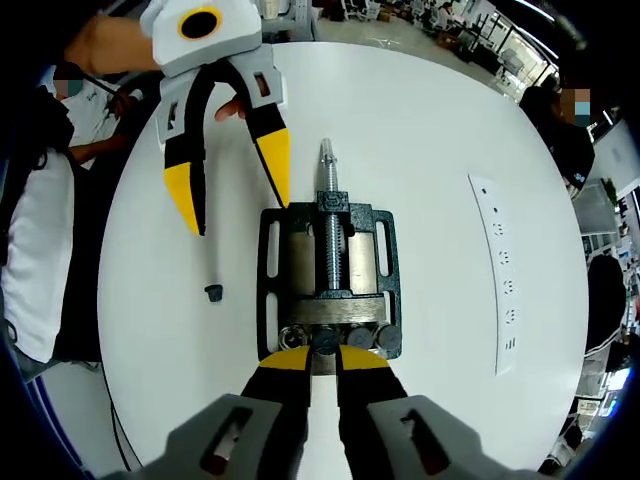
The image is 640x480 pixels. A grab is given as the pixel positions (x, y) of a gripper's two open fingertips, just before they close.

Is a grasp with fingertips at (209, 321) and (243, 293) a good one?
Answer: No

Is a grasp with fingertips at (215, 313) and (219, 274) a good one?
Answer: Yes

